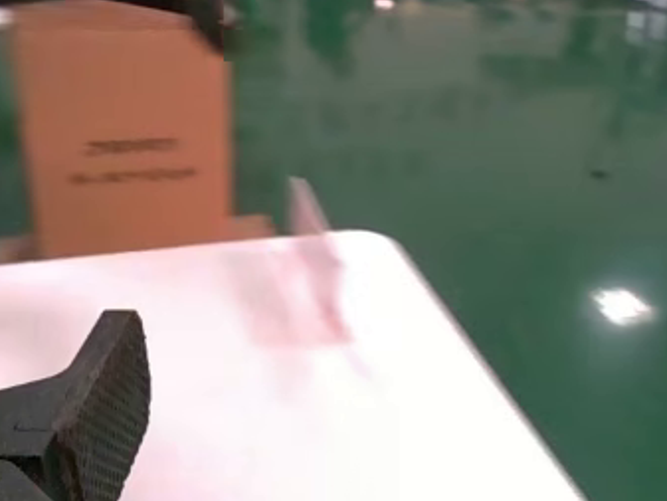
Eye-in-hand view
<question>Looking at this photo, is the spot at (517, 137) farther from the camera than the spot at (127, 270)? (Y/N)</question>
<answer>Y</answer>
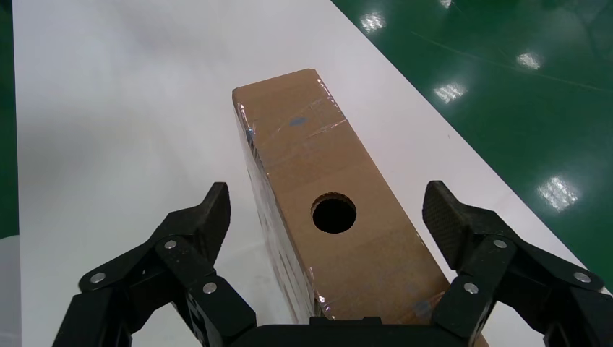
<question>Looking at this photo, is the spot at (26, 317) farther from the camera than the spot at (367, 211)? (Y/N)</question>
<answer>Y</answer>
